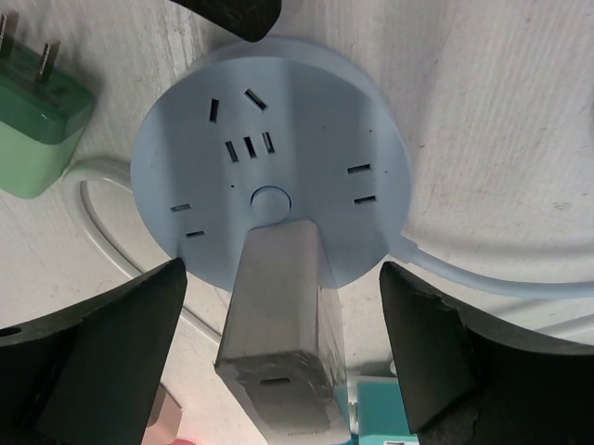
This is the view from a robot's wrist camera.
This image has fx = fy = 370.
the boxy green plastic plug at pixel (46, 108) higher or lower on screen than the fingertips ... higher
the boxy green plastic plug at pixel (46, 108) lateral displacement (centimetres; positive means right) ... -7.6
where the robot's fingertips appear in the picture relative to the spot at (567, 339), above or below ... above
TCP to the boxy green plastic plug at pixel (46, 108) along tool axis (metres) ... 0.022
